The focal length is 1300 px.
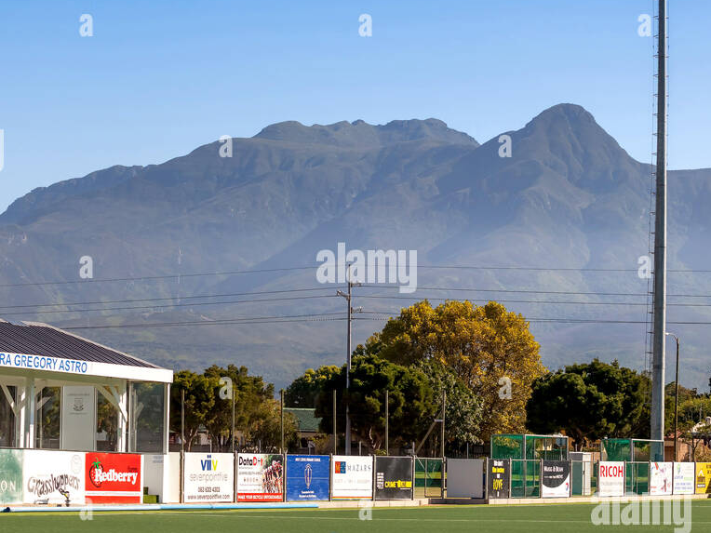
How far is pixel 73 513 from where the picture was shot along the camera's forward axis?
1187 inches

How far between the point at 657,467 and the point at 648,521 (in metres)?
23.3

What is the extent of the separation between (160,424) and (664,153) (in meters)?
24.7

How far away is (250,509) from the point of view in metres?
35.8

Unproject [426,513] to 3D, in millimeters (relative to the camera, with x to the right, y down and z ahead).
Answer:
(1844, 6391, 33439)

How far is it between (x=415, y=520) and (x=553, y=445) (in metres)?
20.9

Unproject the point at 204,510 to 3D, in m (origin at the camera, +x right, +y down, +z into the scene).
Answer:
(-3.99, 6.43, 34.08)

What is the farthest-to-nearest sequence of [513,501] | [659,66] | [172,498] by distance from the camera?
[659,66] > [513,501] > [172,498]

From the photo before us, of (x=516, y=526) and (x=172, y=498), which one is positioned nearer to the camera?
(x=516, y=526)

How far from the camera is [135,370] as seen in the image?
38.7m

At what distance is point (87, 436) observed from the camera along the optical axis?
37.9 metres

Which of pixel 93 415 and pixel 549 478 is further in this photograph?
pixel 549 478

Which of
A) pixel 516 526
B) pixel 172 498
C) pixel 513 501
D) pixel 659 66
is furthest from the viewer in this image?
pixel 659 66

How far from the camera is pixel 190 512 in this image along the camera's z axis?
32.3m

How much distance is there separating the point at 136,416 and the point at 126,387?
1020 millimetres

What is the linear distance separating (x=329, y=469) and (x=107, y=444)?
24.6ft

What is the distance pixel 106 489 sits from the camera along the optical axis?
34.7 m

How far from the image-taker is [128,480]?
35684 mm

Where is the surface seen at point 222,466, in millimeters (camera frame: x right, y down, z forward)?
(-3916, 5909, 38196)

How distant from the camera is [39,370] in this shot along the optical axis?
35.7m

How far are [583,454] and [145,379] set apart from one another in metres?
18.1

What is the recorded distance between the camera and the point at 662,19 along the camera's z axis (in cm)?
5340

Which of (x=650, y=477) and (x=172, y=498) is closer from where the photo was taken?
(x=172, y=498)
